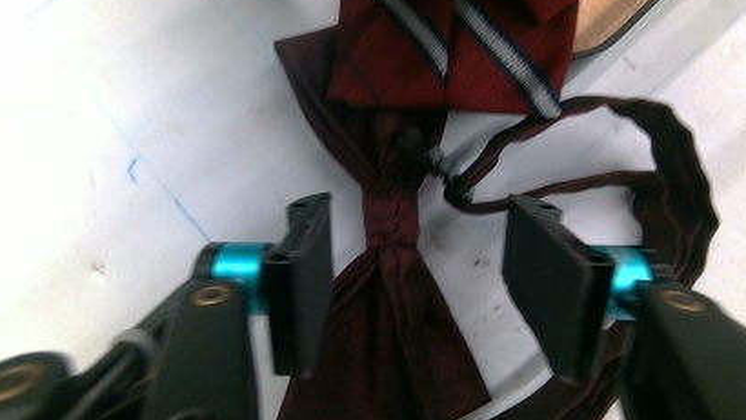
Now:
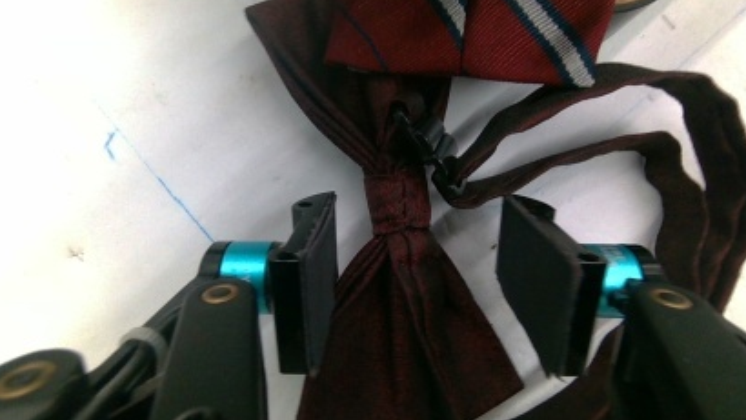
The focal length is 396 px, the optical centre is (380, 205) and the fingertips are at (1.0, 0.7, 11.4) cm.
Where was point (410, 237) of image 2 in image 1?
[399, 251]
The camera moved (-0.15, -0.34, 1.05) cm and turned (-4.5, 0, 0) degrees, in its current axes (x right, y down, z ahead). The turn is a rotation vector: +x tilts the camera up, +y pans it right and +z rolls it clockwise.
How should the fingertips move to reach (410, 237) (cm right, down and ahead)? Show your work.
In image 1: (399, 251)
Lens distortion: small
Corrected for the turn = (399, 251) rotated by (4.5, 0, 0) degrees = (399, 220)
Parallax in y = 220 - 237 = -17 px
Pixels from centre = 220 - 205 = 15 px
Depth = (focal length · move down - pixels from centre · move ahead) / parallax = (396 · (-0.34) - 15 · 1.05) / (-17) = (-134.64 - 15.75) / (-17) = -150.39 / (-17) = 8.8 cm
Right of the camera = (x - centre x) · depth / focal length = (410 - 380) · 8.8 / 396 = 0.7 cm
Down from the camera = (y - centre y) · depth / focal length = (237 - 205) · 8.8 / 396 = 0.7 cm
Offset = (right, down, depth) - fingertips = (0.7, 0.7, 8.8) - (1.0, 0.7, 11.4) = (-0.3, 0.0, -2.6) cm
Is that point where the fingertips would close? yes
